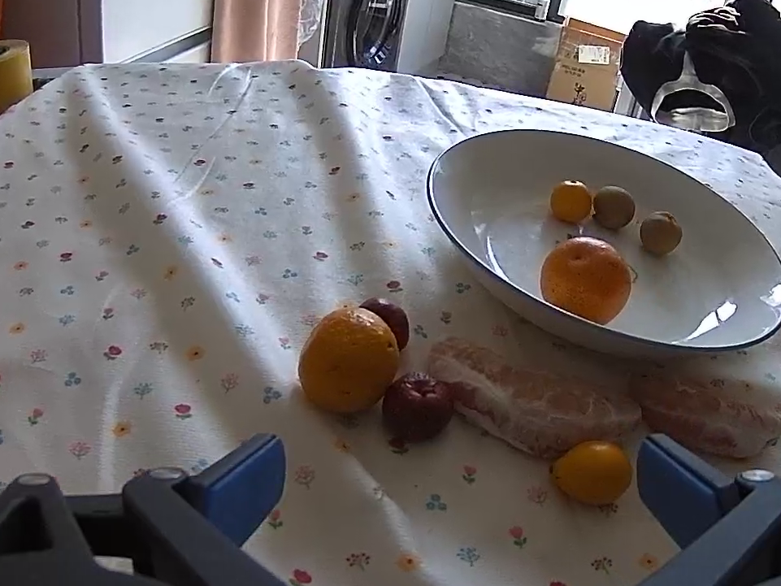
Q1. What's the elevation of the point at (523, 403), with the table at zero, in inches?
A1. About 0.7 in.

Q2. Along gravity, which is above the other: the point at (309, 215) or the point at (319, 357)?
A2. The point at (319, 357).

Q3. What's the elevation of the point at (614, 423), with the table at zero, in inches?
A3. About 0.7 in.

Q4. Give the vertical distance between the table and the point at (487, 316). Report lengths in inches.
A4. About 0.0 in.

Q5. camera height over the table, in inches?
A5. About 7.1 in.

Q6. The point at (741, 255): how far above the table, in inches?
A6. About 1.0 in.

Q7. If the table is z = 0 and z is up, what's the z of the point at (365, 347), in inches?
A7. About 1.2 in.

